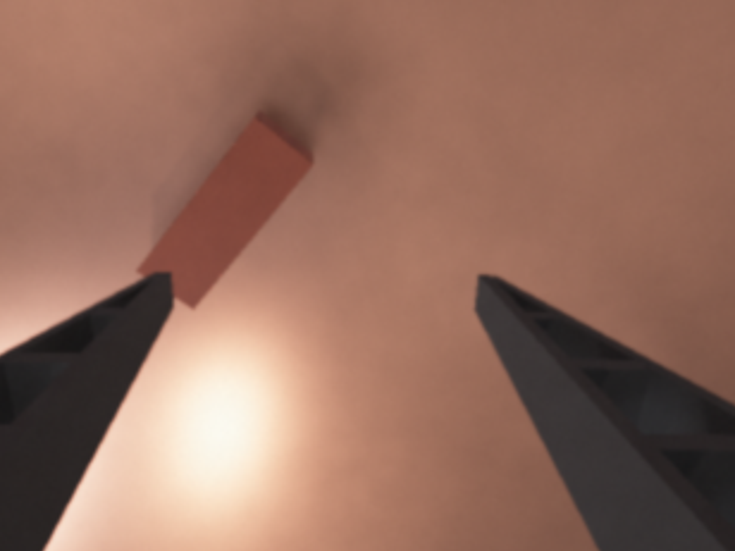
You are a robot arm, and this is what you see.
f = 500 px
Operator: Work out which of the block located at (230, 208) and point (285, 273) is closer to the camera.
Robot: block located at (230, 208)
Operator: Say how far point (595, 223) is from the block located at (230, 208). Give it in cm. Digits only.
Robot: 19.9
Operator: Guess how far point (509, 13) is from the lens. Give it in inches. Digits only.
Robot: 9.5
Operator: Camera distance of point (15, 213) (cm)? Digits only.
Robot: 24.8
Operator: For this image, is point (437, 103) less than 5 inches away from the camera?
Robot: No
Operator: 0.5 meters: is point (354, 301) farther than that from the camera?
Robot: No
